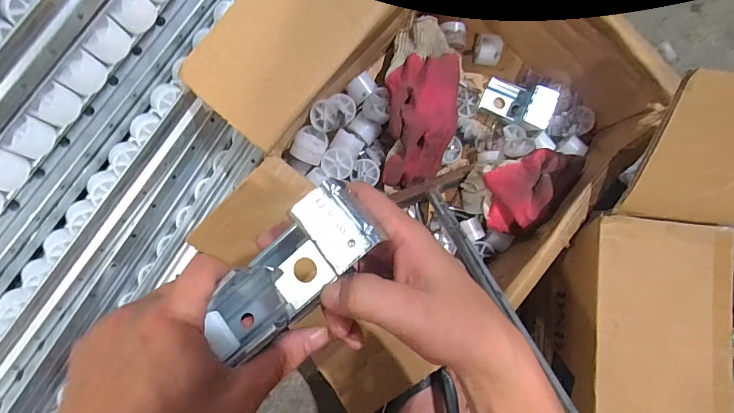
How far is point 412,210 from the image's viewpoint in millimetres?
493

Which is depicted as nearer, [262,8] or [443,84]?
[262,8]

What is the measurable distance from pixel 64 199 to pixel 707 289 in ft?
2.085

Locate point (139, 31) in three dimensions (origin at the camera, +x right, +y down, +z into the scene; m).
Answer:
(-0.213, -0.164, 0.377)

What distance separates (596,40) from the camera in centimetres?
43.3

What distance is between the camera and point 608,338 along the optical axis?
0.371 metres

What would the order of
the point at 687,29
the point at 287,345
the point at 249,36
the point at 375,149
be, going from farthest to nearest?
the point at 687,29 > the point at 375,149 > the point at 249,36 > the point at 287,345

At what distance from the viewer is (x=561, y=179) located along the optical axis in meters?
0.451

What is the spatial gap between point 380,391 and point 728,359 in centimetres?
33.2

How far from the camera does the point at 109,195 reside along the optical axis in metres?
0.391

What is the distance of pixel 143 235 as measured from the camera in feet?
1.375

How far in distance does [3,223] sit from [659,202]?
612 mm

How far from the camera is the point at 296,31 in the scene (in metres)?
0.366

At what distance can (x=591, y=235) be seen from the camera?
0.400 m

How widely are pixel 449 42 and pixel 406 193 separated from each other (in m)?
0.188

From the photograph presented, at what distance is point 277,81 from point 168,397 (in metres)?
0.265

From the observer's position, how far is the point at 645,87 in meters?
0.426

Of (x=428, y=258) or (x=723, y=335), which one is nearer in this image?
(x=428, y=258)

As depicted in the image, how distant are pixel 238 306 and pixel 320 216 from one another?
3.76 inches

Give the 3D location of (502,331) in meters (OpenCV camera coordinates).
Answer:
(0.077, 0.071, 0.227)

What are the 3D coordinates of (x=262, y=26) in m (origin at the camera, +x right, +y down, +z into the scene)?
(-0.098, -0.169, 0.377)

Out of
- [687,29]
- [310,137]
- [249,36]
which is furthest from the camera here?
[687,29]

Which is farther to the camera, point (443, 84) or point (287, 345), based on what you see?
point (443, 84)
